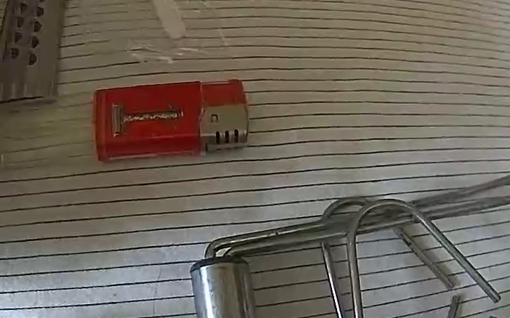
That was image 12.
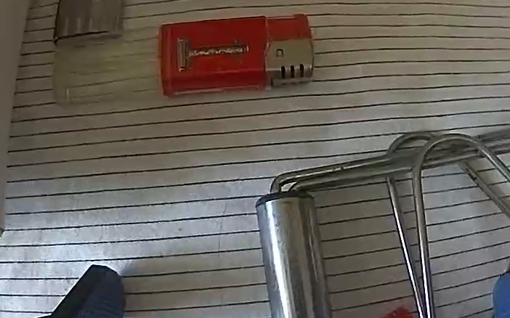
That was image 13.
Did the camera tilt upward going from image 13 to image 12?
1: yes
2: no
1
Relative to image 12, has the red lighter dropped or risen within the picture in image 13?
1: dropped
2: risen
2
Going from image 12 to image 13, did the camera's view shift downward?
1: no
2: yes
2
